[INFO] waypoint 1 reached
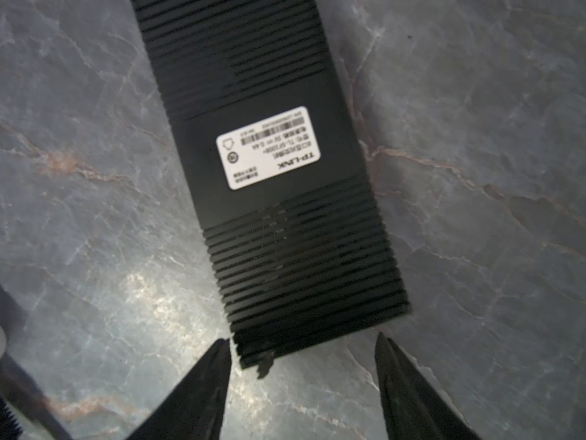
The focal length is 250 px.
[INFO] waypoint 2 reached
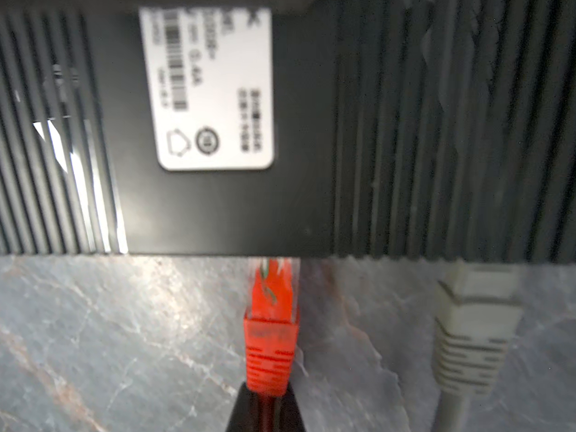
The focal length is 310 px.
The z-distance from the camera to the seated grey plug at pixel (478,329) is 6.6 centimetres.
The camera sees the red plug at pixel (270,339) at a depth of 7.5 centimetres.
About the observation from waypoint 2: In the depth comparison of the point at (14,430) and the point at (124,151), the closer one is the point at (124,151).
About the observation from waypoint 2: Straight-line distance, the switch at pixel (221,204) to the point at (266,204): 0.8 centimetres.
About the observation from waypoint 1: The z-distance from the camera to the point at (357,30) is 11.3 centimetres.
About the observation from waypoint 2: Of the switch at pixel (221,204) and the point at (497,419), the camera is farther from the point at (497,419).
